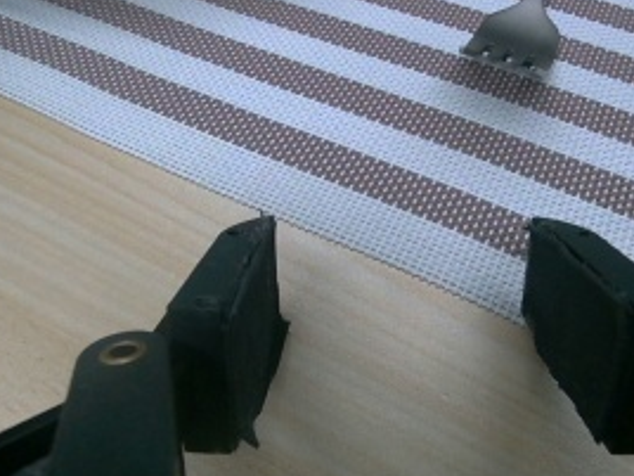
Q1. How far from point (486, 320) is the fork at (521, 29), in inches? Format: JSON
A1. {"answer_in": 3.6}

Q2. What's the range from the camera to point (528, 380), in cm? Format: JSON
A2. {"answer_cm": 10.1}

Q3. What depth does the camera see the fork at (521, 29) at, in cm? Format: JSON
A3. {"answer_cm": 14.5}

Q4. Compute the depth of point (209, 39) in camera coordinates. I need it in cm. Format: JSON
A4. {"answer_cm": 15.6}

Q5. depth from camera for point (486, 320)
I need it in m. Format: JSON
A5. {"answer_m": 0.108}

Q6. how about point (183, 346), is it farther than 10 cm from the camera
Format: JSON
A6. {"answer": false}

